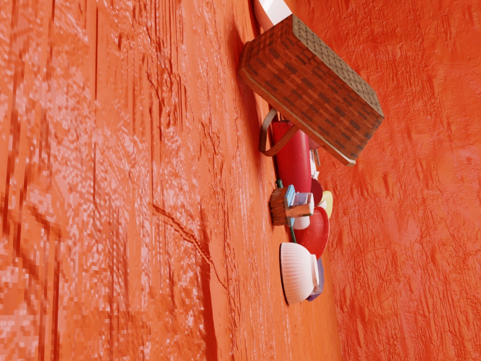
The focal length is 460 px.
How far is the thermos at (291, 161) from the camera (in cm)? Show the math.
Edge pixels: (287, 120), (297, 191)
Physical size across the view ~ 15.4 cm
Size in the image = sqrt((297 - 287)**2 + (191 - 120)**2) = 72 px
Depth = focal length * physical size / size in the image = 460 * 15.4 / 72 = 98.4 cm
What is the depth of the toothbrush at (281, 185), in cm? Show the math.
Edge pixels: (277, 178), (295, 243)
Physical size across the view ~ 14.1 cm
Size in the image = sqrt((295 - 277)**2 + (243 - 178)**2) = 67 px
Depth = focal length * physical size / size in the image = 460 * 14.1 / 67 = 96.8 cm
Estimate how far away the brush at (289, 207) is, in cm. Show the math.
Edge pixels: (270, 206), (314, 206)
Physical size across the view ~ 8.4 cm
Size in the image = 314 - 270 = 44 px
Depth = focal length * physical size / size in the image = 460 * 8.4 / 44 = 87.8 cm
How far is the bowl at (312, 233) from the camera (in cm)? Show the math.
Edge pixels: (324, 209), (297, 243)
Physical size across the view ~ 10.0 cm
Size in the image = sqrt((324 - 297)**2 + (243 - 209)**2) = 43 px
Depth = focal length * physical size / size in the image = 460 * 10.0 / 43 = 107.0 cm
